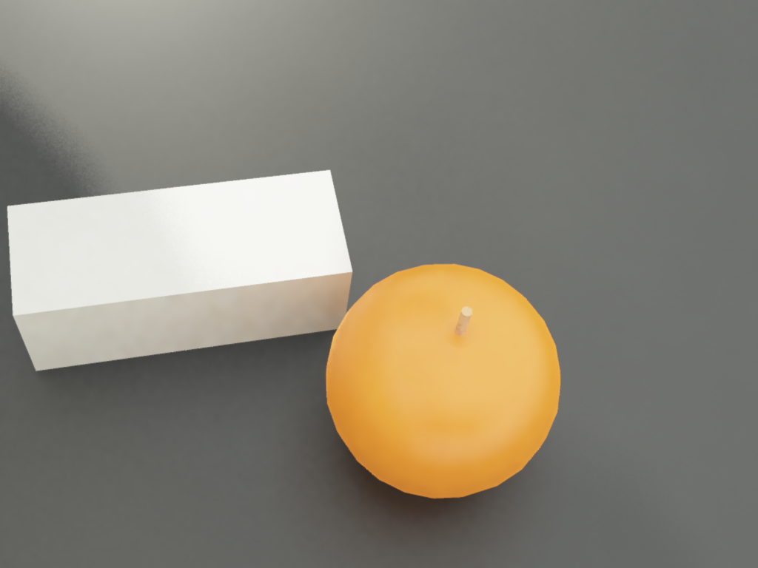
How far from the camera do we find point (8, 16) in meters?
0.362

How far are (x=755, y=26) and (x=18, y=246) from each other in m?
0.267

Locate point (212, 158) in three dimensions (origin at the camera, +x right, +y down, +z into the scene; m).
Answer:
(-0.052, -0.039, 0.342)

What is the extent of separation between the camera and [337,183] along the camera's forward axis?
0.342m

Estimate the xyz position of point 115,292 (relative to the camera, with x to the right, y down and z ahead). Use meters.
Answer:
(-0.067, 0.002, 0.279)

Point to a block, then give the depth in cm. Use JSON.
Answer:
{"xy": [178, 268], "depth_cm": 28.4}

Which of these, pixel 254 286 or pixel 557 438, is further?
pixel 557 438

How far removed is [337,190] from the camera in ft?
1.118

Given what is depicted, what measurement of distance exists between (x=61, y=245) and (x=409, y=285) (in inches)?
3.63

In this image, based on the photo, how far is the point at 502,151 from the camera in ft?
1.163

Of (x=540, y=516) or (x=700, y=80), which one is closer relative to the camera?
(x=540, y=516)

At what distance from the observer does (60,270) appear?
280mm

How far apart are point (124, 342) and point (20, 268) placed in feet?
0.115

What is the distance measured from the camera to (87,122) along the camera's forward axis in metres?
0.344

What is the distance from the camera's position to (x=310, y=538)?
286 millimetres

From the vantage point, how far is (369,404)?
25.9cm

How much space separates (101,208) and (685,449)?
0.175 meters

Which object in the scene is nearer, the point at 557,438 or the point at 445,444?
the point at 445,444
